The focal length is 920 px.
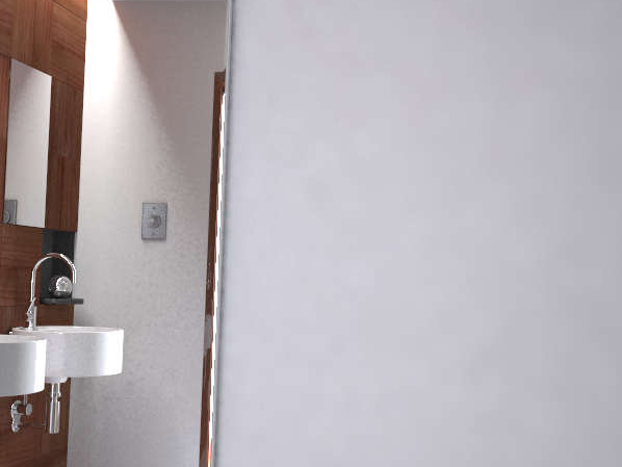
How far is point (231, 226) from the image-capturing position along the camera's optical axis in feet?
4.97

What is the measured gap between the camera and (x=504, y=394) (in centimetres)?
141

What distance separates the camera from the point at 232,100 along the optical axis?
1.53 metres

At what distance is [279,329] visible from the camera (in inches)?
58.6

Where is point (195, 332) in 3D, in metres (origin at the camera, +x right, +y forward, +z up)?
(-0.18, 1.50, -0.16)

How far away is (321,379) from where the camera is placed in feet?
4.83

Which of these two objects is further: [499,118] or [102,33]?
[102,33]

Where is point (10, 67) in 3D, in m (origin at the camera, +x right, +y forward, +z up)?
(-0.50, 1.59, 0.28)

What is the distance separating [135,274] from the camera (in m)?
1.52

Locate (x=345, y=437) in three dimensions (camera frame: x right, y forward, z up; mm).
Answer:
(55, 1458, -323)

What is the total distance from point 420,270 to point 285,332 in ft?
0.78

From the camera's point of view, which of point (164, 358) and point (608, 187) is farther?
point (164, 358)

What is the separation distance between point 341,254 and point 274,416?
28 cm

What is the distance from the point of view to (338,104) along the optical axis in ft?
4.89

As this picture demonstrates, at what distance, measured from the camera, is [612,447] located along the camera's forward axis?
137 cm

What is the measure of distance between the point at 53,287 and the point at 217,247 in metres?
0.28

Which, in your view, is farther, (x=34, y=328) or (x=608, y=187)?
(x=34, y=328)

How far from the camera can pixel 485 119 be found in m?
1.44

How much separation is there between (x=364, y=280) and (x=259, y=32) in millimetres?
440

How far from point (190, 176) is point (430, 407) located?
0.53 meters

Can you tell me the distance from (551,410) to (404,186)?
418 millimetres
